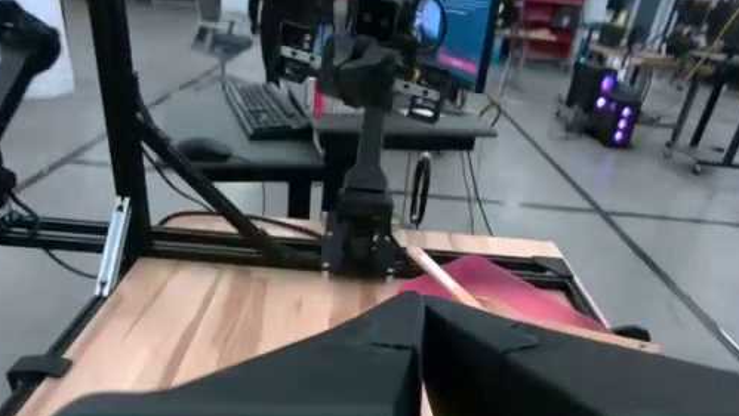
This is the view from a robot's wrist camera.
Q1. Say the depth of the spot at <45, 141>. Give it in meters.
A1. 3.55 m.

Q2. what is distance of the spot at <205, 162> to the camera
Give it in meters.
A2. 1.02 m.

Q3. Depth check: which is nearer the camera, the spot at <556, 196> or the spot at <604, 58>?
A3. The spot at <556, 196>.

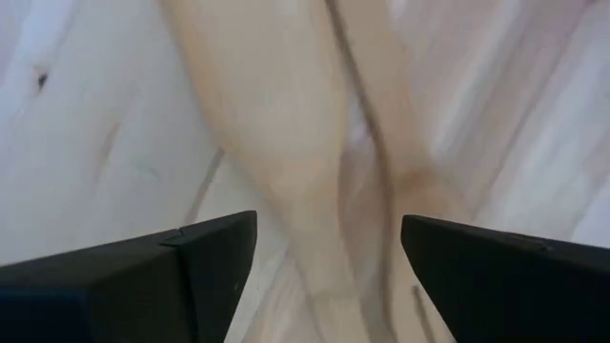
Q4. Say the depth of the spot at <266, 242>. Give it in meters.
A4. 0.14 m.

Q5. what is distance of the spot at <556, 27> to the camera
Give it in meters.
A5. 0.14 m.

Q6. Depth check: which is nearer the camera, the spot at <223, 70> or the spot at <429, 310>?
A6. The spot at <223, 70>.

